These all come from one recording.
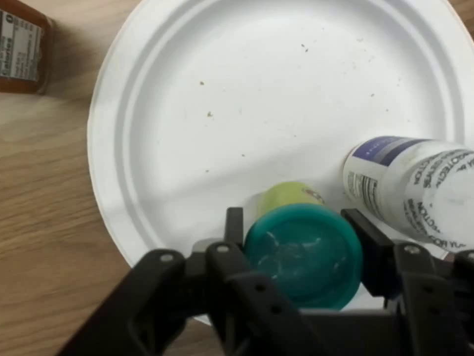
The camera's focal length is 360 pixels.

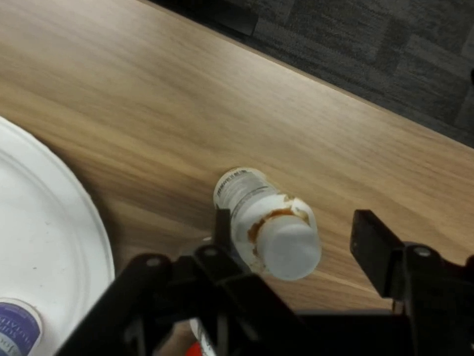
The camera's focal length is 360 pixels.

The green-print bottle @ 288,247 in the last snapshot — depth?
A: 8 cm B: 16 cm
B
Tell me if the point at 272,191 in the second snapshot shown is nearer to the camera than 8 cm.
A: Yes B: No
B
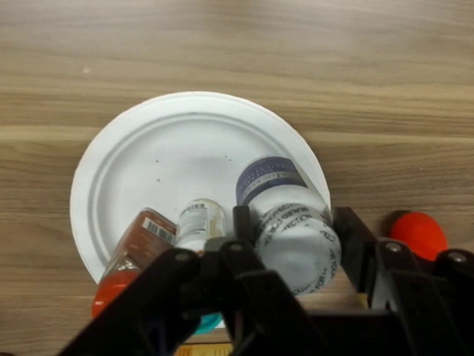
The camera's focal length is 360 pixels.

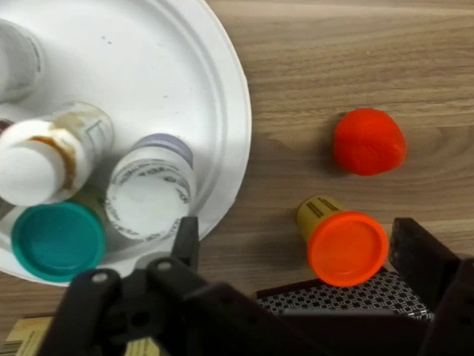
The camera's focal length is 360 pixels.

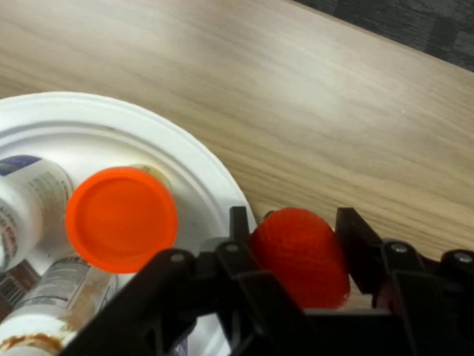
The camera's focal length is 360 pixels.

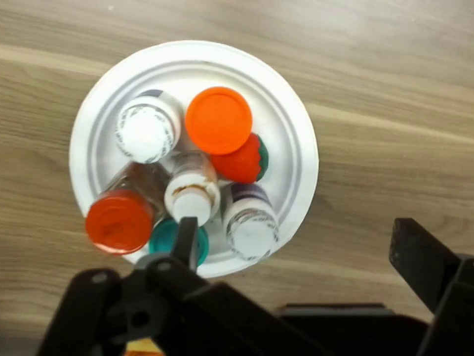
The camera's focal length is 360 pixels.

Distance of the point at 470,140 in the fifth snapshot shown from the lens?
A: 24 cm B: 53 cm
A
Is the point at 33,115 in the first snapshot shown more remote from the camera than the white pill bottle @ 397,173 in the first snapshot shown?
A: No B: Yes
B
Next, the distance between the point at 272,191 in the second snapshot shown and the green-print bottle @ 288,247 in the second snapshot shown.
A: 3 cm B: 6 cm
A
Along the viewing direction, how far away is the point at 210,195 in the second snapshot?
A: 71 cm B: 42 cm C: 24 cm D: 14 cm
C
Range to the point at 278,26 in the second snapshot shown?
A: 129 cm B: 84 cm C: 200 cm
A
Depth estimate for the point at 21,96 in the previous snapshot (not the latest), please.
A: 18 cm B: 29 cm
A
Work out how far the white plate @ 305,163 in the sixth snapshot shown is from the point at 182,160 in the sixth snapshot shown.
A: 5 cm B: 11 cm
B
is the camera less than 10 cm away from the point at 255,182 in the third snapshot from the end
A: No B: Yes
A
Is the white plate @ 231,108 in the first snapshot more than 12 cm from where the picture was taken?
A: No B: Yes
B
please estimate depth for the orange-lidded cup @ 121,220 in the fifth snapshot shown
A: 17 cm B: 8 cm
A
